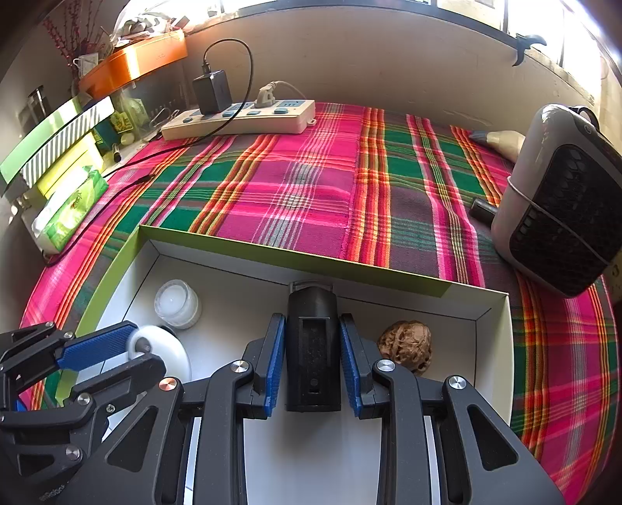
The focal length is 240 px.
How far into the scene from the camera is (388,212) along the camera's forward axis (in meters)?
0.180

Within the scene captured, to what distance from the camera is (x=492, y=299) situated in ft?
0.325

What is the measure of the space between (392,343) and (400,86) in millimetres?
436

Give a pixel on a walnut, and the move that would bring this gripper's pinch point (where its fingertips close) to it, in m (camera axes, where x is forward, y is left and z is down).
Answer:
[406,345], offset (-0.033, -0.042, 0.001)

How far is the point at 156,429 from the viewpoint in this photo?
44 millimetres

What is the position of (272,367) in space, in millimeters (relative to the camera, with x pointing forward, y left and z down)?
(80, 13, 39)

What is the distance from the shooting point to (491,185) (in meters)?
0.205

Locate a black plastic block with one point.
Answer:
(313, 322)

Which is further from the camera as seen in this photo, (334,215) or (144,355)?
(334,215)

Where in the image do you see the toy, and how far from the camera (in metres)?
(163, 345), 0.104 metres

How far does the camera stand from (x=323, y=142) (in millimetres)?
254

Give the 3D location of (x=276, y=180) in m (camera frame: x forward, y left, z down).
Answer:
(0.210, 0.029, -0.073)

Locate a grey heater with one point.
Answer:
(559, 201)

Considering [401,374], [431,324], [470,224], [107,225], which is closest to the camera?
[401,374]

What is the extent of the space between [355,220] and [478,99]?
388 mm

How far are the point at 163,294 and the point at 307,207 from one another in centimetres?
12.4

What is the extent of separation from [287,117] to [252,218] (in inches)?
6.30

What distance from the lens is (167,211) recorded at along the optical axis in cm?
20.0

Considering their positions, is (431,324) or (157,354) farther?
(431,324)

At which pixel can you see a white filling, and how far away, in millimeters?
[177,303], 122 millimeters

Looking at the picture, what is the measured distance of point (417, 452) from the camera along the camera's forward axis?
0.133 ft

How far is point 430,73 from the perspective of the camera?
0.281m
